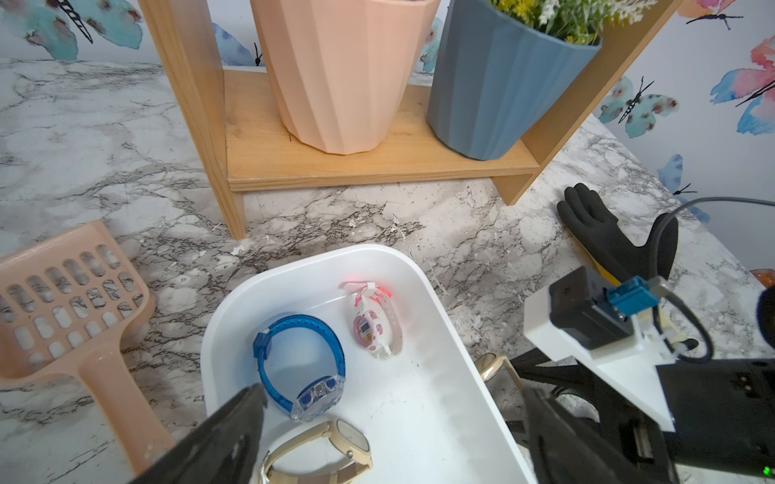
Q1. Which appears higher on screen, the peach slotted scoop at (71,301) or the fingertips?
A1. the peach slotted scoop at (71,301)

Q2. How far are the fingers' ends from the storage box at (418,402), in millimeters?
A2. about 165 mm

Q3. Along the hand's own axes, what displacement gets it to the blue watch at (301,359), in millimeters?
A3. left 76 mm; down 96 mm; forward 103 mm

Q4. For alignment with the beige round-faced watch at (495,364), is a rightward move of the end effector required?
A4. yep

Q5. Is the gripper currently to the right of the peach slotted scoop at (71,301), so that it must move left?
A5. yep

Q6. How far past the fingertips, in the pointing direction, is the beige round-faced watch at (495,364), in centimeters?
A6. about 10.8 cm

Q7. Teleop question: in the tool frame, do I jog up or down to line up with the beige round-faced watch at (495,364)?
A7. down

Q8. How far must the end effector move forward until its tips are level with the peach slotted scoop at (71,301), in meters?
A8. about 0.112 m

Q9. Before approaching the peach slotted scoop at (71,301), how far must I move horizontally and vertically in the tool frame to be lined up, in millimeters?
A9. left 254 mm; down 45 mm

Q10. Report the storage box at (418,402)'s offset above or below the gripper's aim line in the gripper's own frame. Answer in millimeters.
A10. down 134 mm

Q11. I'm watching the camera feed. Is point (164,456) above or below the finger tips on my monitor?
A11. below

